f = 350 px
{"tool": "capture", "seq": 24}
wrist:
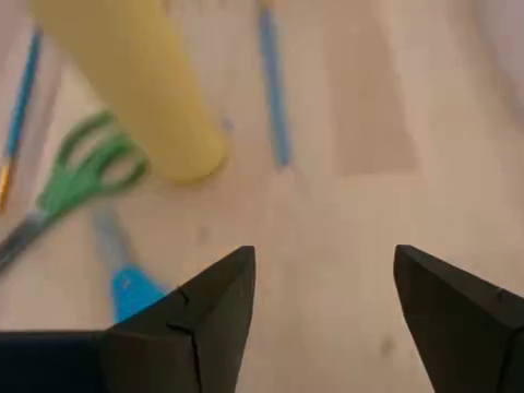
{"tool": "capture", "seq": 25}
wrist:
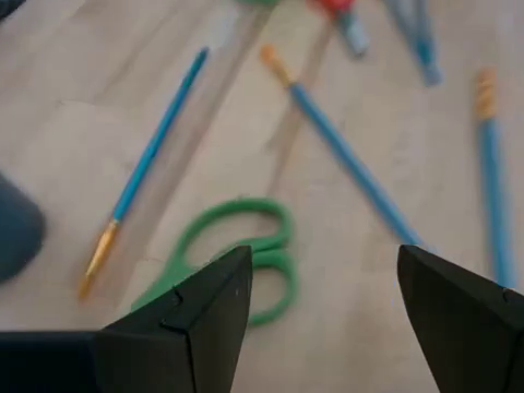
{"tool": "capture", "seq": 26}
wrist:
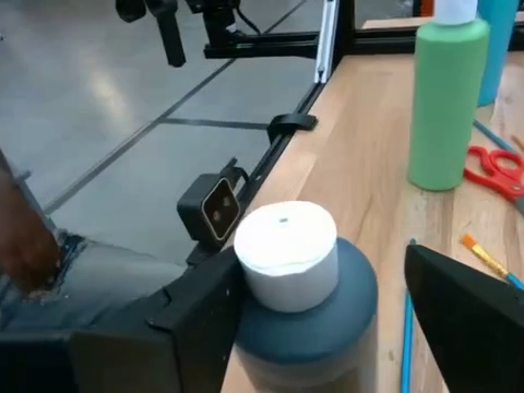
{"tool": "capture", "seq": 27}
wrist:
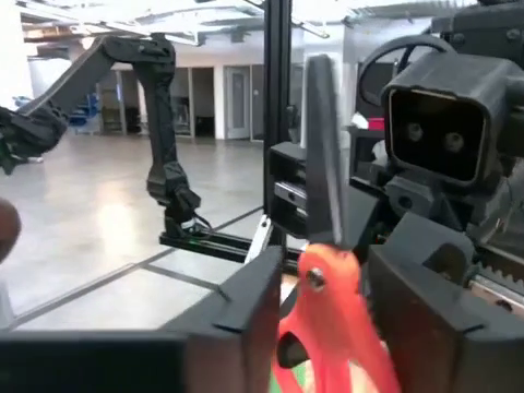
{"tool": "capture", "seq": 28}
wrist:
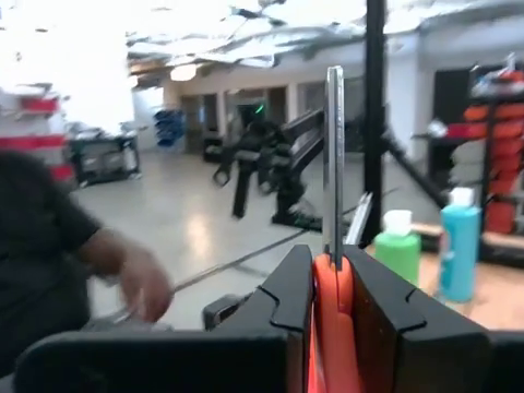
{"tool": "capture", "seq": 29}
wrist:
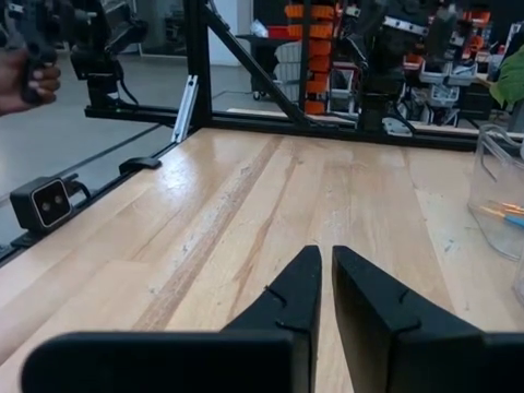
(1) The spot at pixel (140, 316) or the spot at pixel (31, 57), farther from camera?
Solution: The spot at pixel (31, 57) is deeper.
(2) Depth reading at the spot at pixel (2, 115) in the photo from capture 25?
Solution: That's 21.4 cm.
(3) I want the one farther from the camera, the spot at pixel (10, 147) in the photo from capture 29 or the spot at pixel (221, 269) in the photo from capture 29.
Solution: The spot at pixel (10, 147) in the photo from capture 29 is further.
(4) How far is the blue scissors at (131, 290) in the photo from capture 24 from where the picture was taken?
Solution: I'd say 19.2 cm.
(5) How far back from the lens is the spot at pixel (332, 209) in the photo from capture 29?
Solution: 46.3 cm or so.
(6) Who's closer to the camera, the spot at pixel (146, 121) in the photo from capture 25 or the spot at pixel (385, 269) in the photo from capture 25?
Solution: The spot at pixel (385, 269) in the photo from capture 25 is nearer.
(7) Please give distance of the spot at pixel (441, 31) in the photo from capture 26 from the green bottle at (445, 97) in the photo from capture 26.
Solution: roughly 4.7 cm
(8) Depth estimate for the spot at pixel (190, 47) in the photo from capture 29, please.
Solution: Looks like 72.0 cm.
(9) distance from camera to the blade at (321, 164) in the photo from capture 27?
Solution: I'd estimate 7.9 cm.
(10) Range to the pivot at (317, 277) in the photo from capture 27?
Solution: About 8.9 cm.
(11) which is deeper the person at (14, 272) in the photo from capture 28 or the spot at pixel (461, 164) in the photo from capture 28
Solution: The spot at pixel (461, 164) in the photo from capture 28.
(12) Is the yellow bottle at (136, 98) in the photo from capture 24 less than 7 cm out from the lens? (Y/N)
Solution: N
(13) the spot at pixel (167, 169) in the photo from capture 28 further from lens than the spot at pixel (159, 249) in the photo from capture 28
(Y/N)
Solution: Y
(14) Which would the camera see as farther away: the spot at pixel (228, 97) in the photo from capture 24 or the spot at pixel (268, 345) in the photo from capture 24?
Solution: The spot at pixel (228, 97) in the photo from capture 24.
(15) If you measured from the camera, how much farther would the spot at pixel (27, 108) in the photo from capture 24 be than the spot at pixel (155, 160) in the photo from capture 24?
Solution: Approximately 6.1 cm.
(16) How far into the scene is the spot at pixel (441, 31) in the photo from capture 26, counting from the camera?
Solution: Estimated at 23.4 cm.
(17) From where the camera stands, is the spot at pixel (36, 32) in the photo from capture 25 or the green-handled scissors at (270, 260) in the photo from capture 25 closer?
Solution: Pretty sure it's the green-handled scissors at (270, 260) in the photo from capture 25.
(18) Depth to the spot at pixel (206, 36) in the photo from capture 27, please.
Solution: 527.0 cm from the camera.
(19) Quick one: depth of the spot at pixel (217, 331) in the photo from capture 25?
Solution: Close to 7.3 cm.
